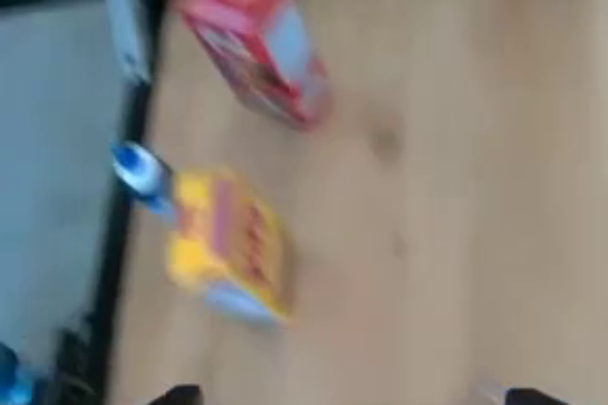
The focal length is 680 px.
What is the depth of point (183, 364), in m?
0.540
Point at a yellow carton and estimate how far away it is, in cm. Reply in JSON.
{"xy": [227, 263], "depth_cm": 41.8}
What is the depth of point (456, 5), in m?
0.565
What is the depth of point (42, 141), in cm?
180.7
